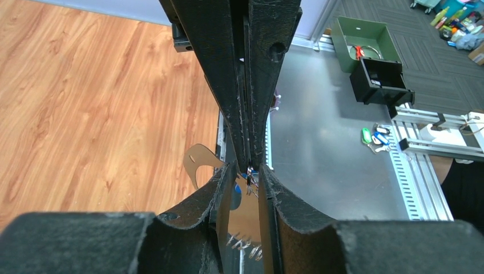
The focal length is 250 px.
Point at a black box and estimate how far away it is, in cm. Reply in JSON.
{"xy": [380, 88], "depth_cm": 68.3}
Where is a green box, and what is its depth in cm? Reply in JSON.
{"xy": [353, 31], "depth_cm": 88.2}
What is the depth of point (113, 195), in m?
0.475
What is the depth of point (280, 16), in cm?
9.7
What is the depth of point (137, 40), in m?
0.683
